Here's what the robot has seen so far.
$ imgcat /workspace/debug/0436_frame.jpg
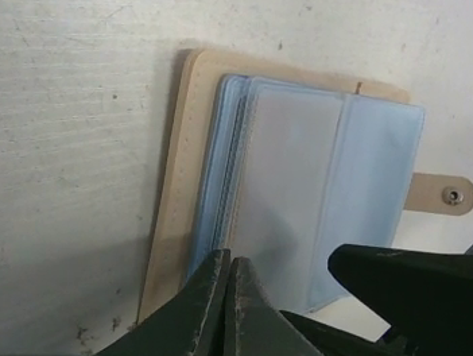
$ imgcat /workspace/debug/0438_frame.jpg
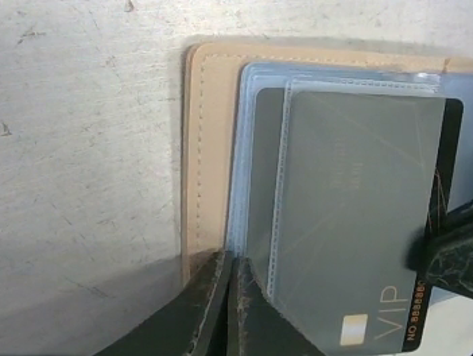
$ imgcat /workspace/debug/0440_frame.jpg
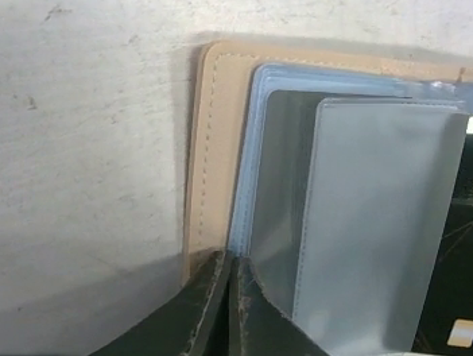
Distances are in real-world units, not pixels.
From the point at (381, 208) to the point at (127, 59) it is 8.7cm.
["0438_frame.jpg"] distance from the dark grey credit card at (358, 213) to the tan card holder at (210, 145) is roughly 5.0cm
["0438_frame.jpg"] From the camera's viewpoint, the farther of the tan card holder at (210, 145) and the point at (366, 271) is the point at (366, 271).
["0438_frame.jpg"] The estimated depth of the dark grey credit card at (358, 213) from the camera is 15.8cm.
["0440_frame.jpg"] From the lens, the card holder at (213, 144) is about 14.2cm away.
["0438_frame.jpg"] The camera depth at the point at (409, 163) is 15.9cm.
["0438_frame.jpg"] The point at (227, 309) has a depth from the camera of 10.4cm.
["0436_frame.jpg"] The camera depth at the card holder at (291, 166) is 18.7cm.
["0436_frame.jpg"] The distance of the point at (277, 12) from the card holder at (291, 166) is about 5.1cm.
